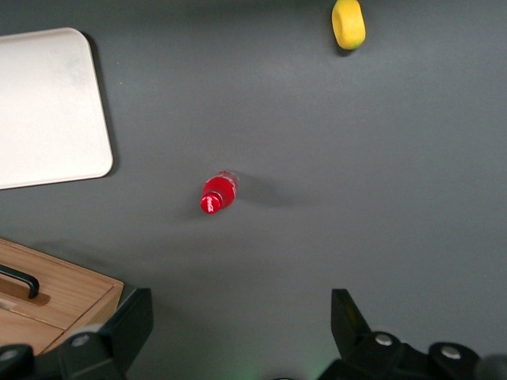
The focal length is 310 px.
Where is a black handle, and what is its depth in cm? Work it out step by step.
Position in the image: (21, 276)
Edge pixels: (6, 266), (38, 293)
Span in the image = √((38 - 6)² + (293 - 266)²) = 42 px
Physical span ≈ 7.2 cm
Depth = focal length × physical span / span in the image = 310 × 7.2 / 42 = 53.1 cm
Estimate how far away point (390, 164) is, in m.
0.57
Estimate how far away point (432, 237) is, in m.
0.60
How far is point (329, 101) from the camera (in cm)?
55.3
